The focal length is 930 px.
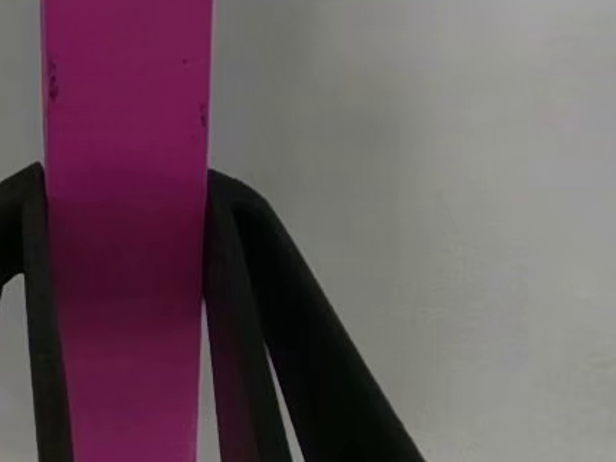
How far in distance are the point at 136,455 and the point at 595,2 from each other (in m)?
0.099

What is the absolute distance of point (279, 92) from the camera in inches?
5.81

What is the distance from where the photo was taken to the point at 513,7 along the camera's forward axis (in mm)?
156

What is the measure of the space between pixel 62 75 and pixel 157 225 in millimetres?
22

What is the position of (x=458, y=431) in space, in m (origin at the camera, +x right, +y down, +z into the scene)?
(0.023, 0.032, 0.162)

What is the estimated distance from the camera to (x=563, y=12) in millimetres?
158

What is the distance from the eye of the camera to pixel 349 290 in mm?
154

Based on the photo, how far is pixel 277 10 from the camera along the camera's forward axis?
14.6 centimetres

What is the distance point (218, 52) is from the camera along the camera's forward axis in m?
0.144

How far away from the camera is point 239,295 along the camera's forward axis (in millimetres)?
103

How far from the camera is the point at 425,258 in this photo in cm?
15.7

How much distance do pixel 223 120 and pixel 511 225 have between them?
0.160 feet

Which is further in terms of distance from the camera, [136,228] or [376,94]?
[376,94]

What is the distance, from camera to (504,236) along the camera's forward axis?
16.0cm

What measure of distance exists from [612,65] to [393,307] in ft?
0.165

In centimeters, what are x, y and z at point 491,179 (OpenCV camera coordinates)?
(2.7, -0.8, 15.8)

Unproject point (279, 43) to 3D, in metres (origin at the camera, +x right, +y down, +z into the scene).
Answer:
(-0.005, -0.029, 0.147)

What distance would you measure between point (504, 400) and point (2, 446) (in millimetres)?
82

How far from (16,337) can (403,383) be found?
0.063 meters
